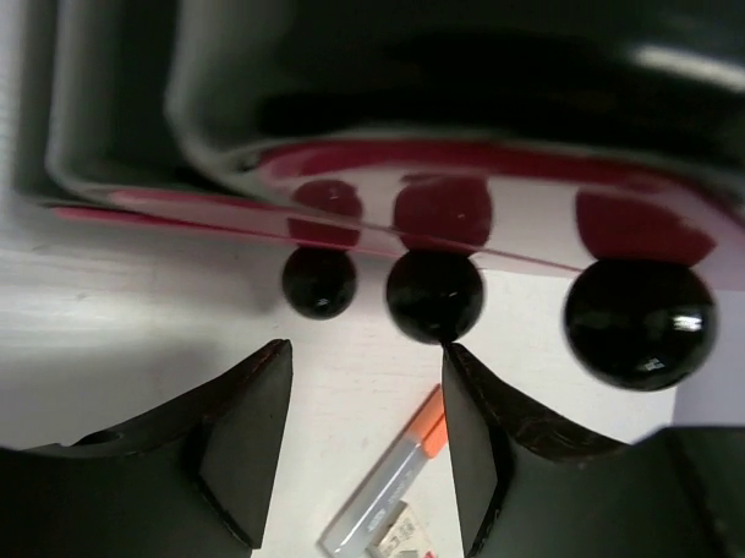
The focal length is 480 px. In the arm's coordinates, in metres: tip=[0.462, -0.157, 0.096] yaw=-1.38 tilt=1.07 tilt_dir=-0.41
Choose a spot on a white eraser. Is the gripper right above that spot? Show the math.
White eraser: pixel (400, 550)
Spot straight below the gripper: (365, 352)
Error right in the picture ≈ 0.090 m
Error up in the picture ≈ -0.134 m
Picture right, in the arm's axes = (cos(yaw), sin(yaw)) = (cos(-1.38), sin(-1.38)) = (0.190, -0.982)
Picture up, in the arm's axes = (-sin(yaw), cos(yaw)) = (0.982, 0.190)
Move = error right × picture right + error up × picture up = 0.090 × (0.190, -0.982) + (-0.134) × (0.982, 0.190) = (-0.114, -0.114) m
New position = tip + move = (0.462, -0.157) + (-0.114, -0.114) = (0.348, -0.271) m
Distance to move = √((-0.114)² + (-0.114)²) = 0.161 m
Lined up (within 0.02 m)? 0.161 ≥ 0.02, so no
